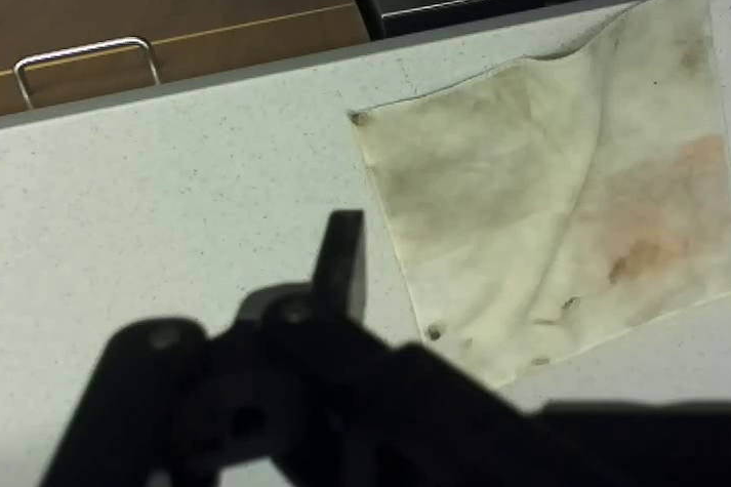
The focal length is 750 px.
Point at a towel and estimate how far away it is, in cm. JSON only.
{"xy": [551, 168], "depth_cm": 58.1}
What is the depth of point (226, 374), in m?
0.110
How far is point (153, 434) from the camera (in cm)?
8.9
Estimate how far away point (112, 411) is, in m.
0.093
